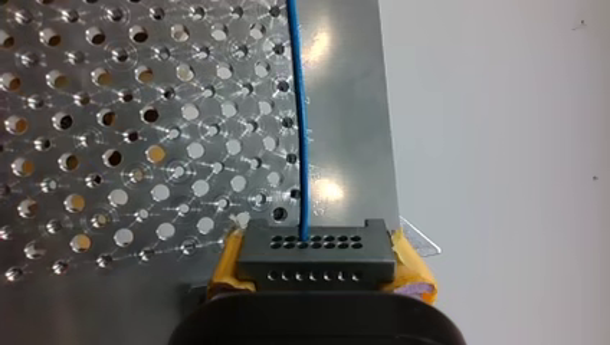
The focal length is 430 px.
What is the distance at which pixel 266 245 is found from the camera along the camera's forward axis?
116 mm

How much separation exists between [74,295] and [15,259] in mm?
32

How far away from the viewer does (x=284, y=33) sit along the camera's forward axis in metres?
0.24

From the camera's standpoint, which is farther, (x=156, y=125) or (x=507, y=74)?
(x=507, y=74)

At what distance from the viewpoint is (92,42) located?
0.21 meters

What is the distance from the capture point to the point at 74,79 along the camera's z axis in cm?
21.1

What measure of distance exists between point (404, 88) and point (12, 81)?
0.21m

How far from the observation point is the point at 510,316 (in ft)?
0.98

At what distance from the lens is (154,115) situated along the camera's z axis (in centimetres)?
22.0

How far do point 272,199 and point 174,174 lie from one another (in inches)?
2.08

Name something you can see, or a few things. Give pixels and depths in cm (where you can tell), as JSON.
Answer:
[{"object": "dark grey connector", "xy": [317, 253], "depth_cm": 11.2}, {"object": "blue cable", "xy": [304, 130]}]

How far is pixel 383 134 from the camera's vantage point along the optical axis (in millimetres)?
253

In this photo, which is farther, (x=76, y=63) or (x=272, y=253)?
(x=76, y=63)

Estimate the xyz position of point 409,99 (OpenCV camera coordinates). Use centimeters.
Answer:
(6.5, -5.4, 27.6)

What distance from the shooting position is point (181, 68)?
22.3cm

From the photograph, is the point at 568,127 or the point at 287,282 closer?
the point at 287,282

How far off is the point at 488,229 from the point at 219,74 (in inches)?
7.94

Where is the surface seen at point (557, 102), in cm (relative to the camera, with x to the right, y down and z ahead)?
(17.8, -5.8, 30.8)
